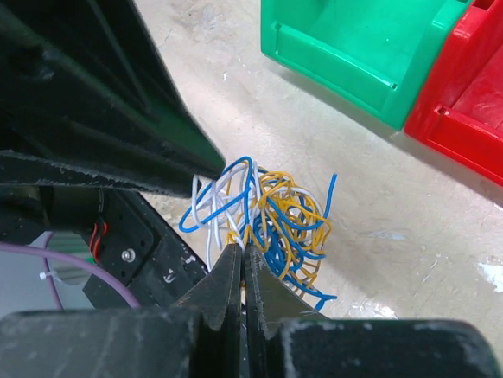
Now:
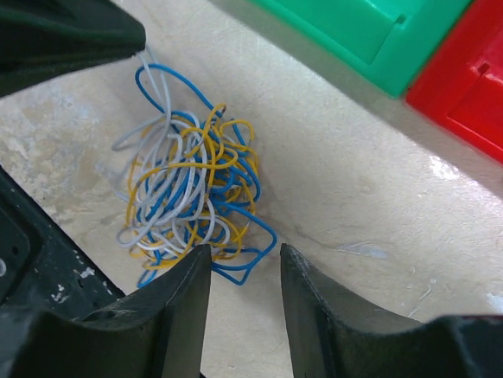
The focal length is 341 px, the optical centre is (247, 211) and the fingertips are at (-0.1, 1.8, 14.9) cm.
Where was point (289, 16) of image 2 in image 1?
[331, 87]
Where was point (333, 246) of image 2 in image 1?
[366, 233]
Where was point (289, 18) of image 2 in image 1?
[332, 88]
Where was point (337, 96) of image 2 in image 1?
[365, 132]
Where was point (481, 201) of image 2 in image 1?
[468, 197]
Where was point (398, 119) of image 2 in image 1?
[407, 145]
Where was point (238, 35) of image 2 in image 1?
[300, 98]
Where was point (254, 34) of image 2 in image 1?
[311, 96]
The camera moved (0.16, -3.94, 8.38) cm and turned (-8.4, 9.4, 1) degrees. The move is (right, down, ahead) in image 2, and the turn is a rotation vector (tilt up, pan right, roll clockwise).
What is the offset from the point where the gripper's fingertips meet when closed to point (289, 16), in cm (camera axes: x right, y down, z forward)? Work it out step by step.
Same point in image 1: (331, 87)
Lens distortion: small, but there's too little parallax to triangulate reliably
Depth ~ 13.3 cm
Right of the camera = (x - centre x) * depth / focal length = (289 - 247) * 13.3 / 341 = 1.6 cm
Down from the camera = (y - centre y) * depth / focal length = (16 - 211) * 13.3 / 341 = -7.6 cm
Offset = (right, down, depth) - fingertips = (1.6, -7.6, 13.3) - (-0.1, 1.8, 14.9) = (1.7, -9.4, -1.6) cm
Would the fingertips close on that exact spot? no
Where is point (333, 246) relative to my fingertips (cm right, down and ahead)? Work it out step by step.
Same point in image 1: (366, 233)
Lens distortion: small
Without the rotation = (366, 233) rotated by (8.4, -9.4, -1) degrees = (306, 181)
Parallax in y = 181 - 246 = -65 px
Pixels from centre = 181 - 211 = -30 px
Depth = (focal length * move down - pixels from centre * move ahead) / parallax = (341 * (-3.94) - (-30) * 8.38) / (-65) = (-1343.54 - (-251.4)) / (-65) = -1092.14 / (-65) = 16.8 cm
Right of the camera = (x - centre x) * depth / focal length = (333 - 247) * 16.8 / 341 = 4.2 cm
Down from the camera = (y - centre y) * depth / focal length = (246 - 211) * 16.8 / 341 = 1.7 cm
Offset = (right, down, depth) - fingertips = (4.2, 1.7, 16.8) - (-0.1, 1.8, 14.9) = (4.3, -0.1, 1.9) cm
Would the fingertips close on that exact spot? maybe
